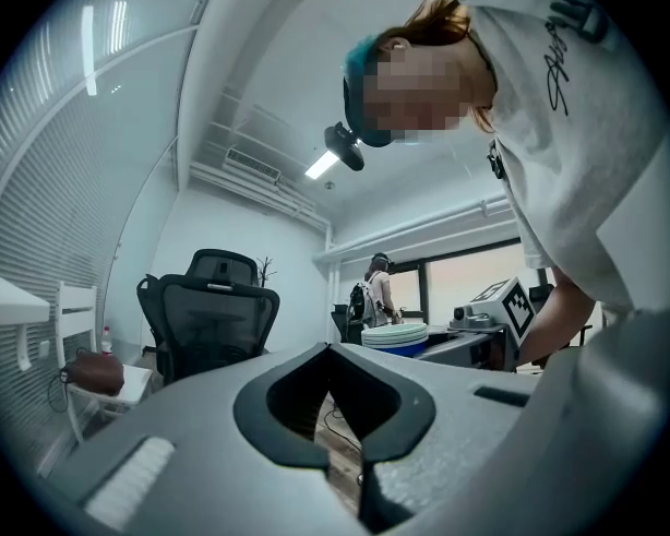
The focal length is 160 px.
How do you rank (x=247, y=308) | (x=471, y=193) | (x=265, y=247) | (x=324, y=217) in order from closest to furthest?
(x=247, y=308) → (x=471, y=193) → (x=265, y=247) → (x=324, y=217)

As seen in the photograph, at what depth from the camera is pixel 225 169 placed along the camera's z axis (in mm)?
2071

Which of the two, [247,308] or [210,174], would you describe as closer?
[247,308]

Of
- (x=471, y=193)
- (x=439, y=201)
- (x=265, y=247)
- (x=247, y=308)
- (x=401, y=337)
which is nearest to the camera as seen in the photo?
(x=401, y=337)

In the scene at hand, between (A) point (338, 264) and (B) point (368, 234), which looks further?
(A) point (338, 264)

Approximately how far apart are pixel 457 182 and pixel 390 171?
1.18m

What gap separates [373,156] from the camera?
2.42m

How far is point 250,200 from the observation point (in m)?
2.81

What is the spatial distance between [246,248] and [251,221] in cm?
55.5

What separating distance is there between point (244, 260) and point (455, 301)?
9.040 feet

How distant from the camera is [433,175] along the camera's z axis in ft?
7.66

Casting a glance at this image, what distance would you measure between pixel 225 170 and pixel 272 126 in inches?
40.48

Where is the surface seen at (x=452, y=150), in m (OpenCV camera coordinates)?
(1.884, -1.855, 1.954)

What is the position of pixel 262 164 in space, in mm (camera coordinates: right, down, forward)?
(-1141, -1639, 2202)

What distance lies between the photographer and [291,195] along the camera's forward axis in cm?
296.0

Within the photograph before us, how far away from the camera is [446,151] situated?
6.773 ft

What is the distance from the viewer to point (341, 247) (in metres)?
3.07

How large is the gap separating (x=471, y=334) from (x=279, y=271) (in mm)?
3066

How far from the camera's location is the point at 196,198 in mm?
2092

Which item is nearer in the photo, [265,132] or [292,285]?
[265,132]

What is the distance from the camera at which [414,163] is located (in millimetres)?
2424

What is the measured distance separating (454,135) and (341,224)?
282.2cm

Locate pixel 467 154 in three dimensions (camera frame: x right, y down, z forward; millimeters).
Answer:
(2155, -1805, 1910)
